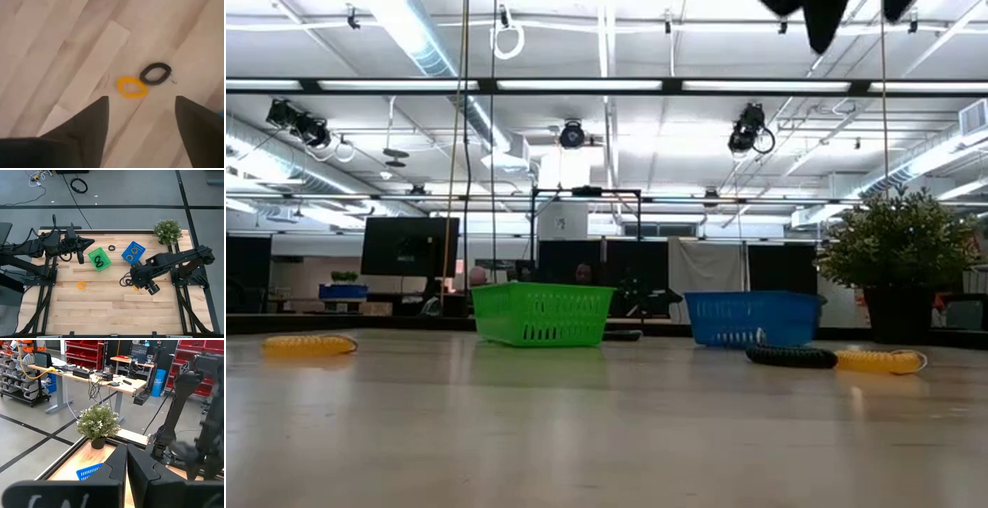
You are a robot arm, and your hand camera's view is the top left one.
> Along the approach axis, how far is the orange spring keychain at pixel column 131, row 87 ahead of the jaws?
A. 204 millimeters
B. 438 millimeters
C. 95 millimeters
A.
